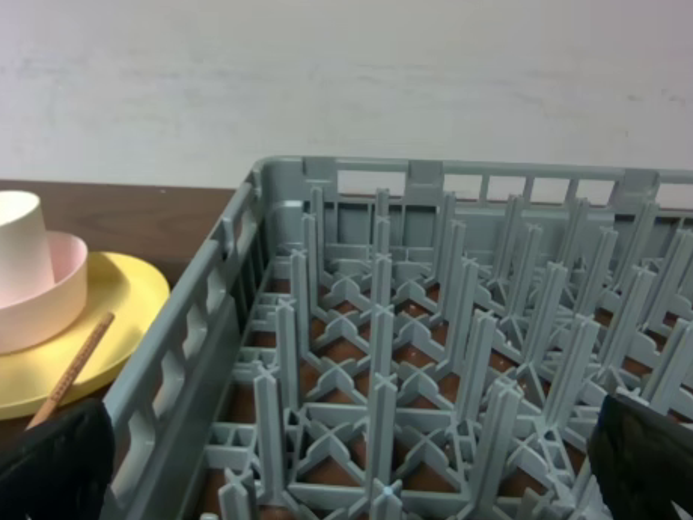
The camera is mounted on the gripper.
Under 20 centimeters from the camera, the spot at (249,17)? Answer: No
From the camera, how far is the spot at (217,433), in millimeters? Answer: 283 millimeters
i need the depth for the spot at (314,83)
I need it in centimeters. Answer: 54.9 centimeters
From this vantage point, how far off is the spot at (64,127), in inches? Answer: 23.4 inches
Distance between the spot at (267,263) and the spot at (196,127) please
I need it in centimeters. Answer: 25.3 centimeters
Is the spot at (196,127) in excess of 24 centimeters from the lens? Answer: Yes
